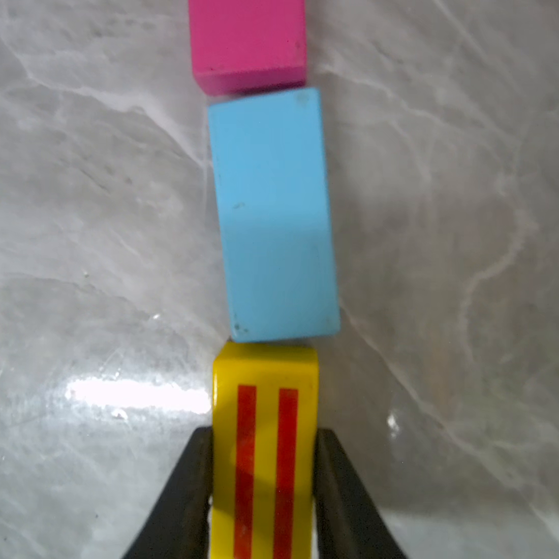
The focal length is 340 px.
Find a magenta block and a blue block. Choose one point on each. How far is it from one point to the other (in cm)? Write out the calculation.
Magenta block: pixel (245, 18), depth ~ 8.2 cm
Blue block: pixel (275, 213), depth ~ 8.7 cm
Difference across the image ~ 4.4 cm
Depth difference = 8.7 - 8.2 = 0.5 cm
Total distance = sqrt(difference across the image**2 + depth difference**2) = sqrt(4.4**2 + 0.5**2) = 4.4 cm
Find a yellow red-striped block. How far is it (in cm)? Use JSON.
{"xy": [264, 371], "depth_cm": 8.9}
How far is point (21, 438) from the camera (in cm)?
11.4
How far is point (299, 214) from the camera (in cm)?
8.6
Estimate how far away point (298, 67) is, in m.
0.083
